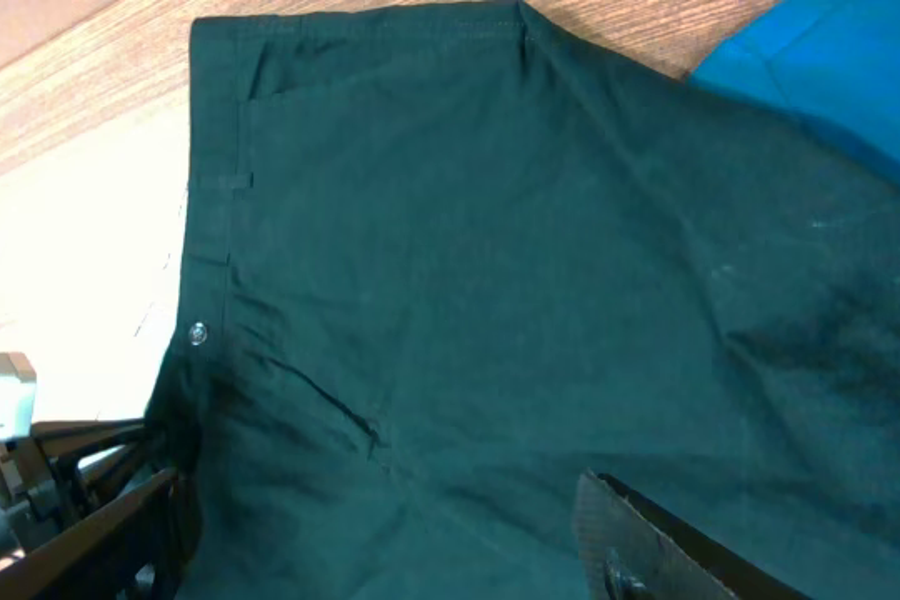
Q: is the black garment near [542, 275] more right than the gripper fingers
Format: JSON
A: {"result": true}
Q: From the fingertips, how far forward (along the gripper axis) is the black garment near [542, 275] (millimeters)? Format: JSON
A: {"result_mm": 209}
